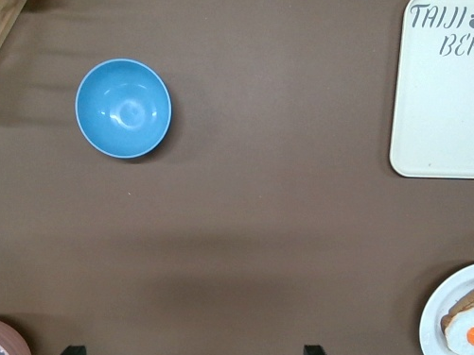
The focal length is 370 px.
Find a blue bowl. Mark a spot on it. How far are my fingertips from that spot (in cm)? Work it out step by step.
Where the fingertips would meet: at (196, 352), depth ~ 16.4 cm
Blue bowl: at (123, 99), depth ~ 54.3 cm
Forward = object depth - fingertip depth = 54.3 - 16.4 = 37.9 cm
Right of the fingertips ~ -13.2 cm
Down from the fingertips ~ -23.3 cm
Straight-line distance = sqrt(forward**2 + right**2 + down**2) = sqrt(37.9**2 + (-13.2)**2 + (-23.3)**2) = 46.4 cm
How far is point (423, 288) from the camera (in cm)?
59.6
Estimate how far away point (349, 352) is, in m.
0.617
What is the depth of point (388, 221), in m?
0.579
